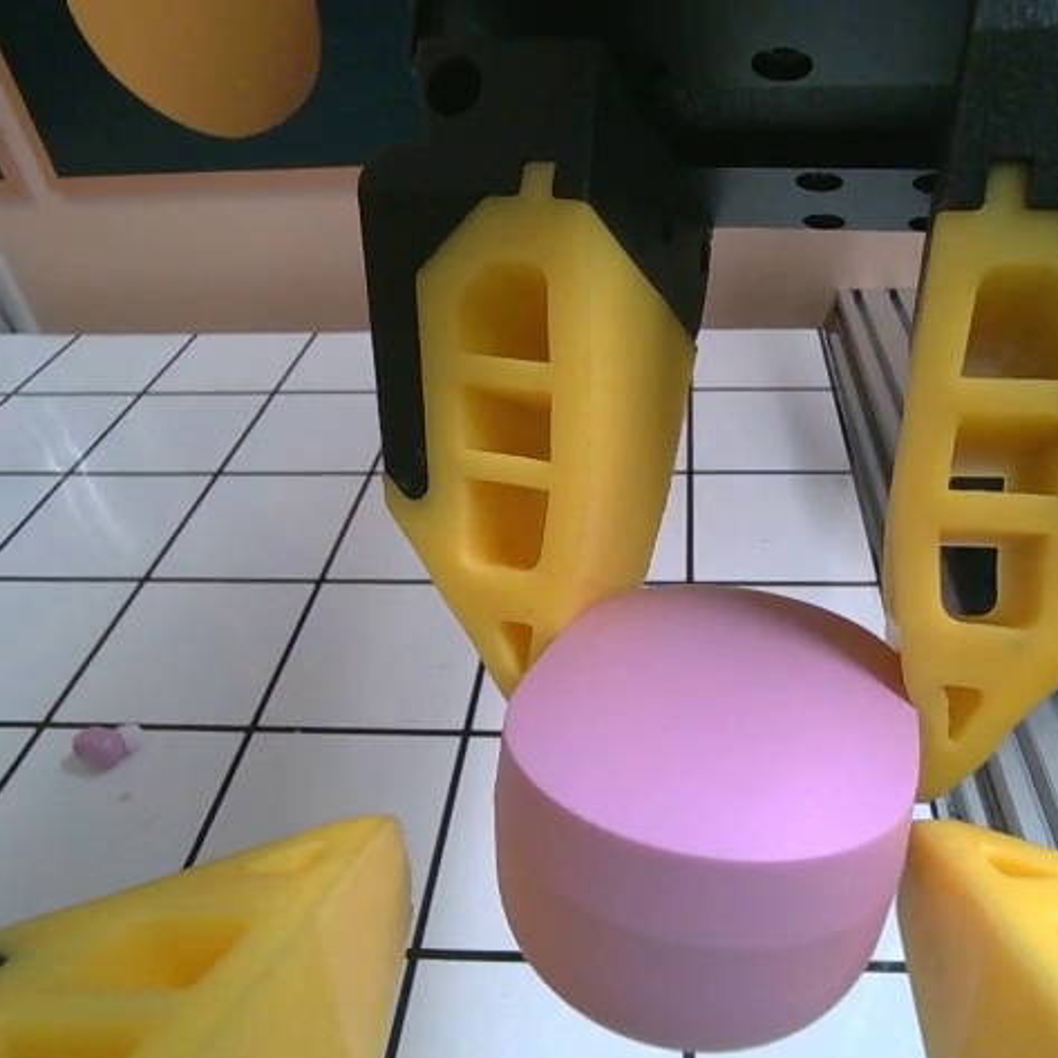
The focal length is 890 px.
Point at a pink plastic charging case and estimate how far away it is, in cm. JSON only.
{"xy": [705, 783], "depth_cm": 7.6}
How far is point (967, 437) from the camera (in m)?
0.087
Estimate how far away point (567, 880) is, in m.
0.075
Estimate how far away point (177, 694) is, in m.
0.419
